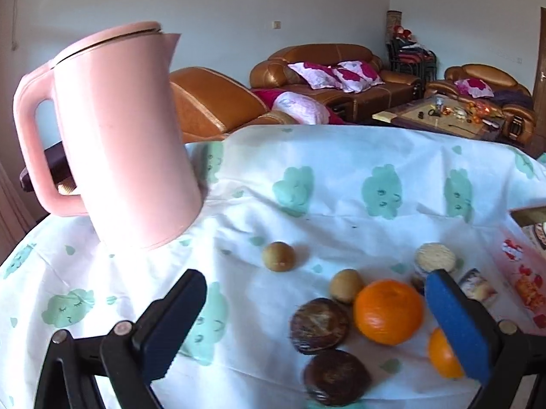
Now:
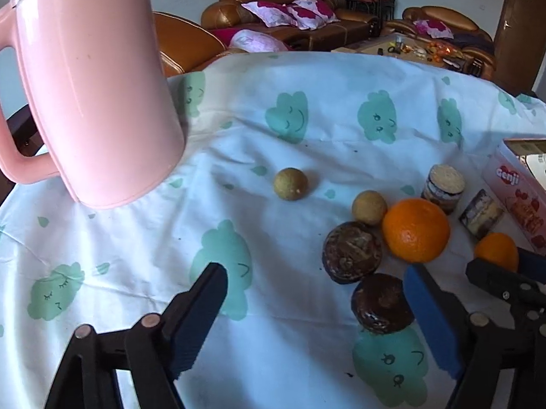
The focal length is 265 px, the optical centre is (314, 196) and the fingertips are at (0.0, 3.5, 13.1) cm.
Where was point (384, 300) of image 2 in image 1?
[330, 375]
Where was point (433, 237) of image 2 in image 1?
[399, 320]
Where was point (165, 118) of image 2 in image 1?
[181, 184]
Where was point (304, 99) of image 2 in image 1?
[310, 174]
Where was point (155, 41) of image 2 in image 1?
[173, 113]
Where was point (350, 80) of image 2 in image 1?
[356, 155]
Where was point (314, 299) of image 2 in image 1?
[274, 362]
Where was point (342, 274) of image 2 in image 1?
[302, 345]
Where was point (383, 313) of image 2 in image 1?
[325, 387]
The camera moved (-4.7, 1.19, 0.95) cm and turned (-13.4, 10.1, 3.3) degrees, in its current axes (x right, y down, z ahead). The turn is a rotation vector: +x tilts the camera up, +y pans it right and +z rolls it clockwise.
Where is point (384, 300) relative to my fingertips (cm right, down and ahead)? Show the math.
Match in image 1: (330, 375)
Lens distortion: large, but it has little effect on this depth
Without the rotation = (330, 375) rotated by (13.4, -10.1, -3.3) degrees = (291, 296)
Parallax in x = 291 - 384 = -93 px
Pixels from centre = 291 - 314 = -23 px
Depth = (focal length * move right - pixels from centre * move ahead) / parallax = (265 * (-4.7) - (-23) * 0.95) / (-93) = (-1245.5 - (-21.85)) / (-93) = -1223.65 / (-93) = 13.2 cm
Right of the camera: about 3.8 cm
Down from the camera: about 5.6 cm
Offset = (right, down, depth) - fingertips = (3.8, 5.6, 13.2) - (0.0, 3.5, 13.1) = (3.8, 2.1, 0.1) cm
Is that point where the fingertips would close? no
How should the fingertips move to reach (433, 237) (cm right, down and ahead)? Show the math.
Match in image 1: (399, 320)
Lens distortion: large, but it has little effect on this depth
Without the rotation = (399, 320) rotated by (13.4, -10.1, -3.3) degrees = (350, 244)
Parallax in x = 350 - 433 = -83 px
Pixels from centre = 350 - 314 = 36 px
Depth = (focal length * move right - pixels from centre * move ahead) / parallax = (265 * (-4.7) - 36 * 0.95) / (-83) = (-1245.5 - 34.2) / (-83) = -1279.7 / (-83) = 15.4 cm
Right of the camera: about 7.5 cm
Down from the camera: about 2.6 cm
Offset = (right, down, depth) - fingertips = (7.5, 2.6, 15.4) - (0.0, 3.5, 13.1) = (7.5, -0.9, 2.3) cm
Is that point where the fingertips would close? no
